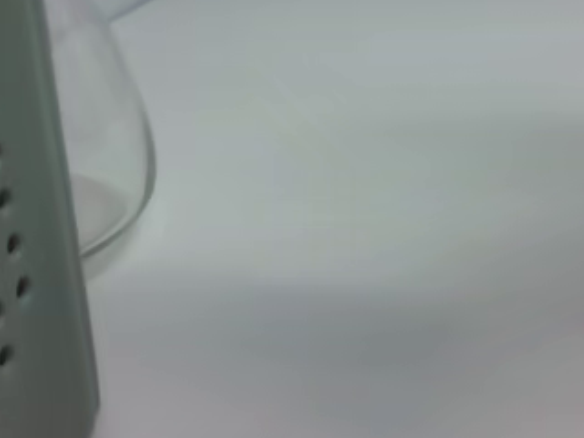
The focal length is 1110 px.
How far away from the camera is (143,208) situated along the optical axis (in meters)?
0.398

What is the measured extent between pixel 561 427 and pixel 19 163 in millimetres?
141

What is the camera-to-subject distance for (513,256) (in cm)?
34.8

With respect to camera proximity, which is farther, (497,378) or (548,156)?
(548,156)

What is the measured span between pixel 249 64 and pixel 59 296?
1.083ft

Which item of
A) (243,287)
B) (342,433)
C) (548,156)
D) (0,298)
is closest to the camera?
(0,298)

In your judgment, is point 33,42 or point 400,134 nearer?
point 33,42

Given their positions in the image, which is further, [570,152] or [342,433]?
[570,152]

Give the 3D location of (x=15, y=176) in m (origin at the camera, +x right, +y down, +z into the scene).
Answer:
(-0.056, -0.009, 0.225)

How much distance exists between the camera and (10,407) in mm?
230

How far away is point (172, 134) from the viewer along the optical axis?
0.481 meters

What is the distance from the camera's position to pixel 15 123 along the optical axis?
0.732 ft

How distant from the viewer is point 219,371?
30.8 centimetres

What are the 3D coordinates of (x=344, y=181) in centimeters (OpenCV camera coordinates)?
(1.9, -1.4, 41.4)

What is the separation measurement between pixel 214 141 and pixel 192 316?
144 mm

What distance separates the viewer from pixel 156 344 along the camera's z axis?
0.324m

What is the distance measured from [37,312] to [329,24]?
0.400 m

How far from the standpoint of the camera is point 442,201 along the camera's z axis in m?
0.388

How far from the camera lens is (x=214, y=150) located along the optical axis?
45.8 centimetres

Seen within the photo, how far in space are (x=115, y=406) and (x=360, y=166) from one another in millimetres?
162

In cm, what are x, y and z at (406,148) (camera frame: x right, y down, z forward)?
(4.5, -2.8, 43.6)

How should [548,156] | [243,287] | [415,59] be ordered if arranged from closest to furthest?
[243,287] → [548,156] → [415,59]

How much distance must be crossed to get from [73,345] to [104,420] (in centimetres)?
4.5
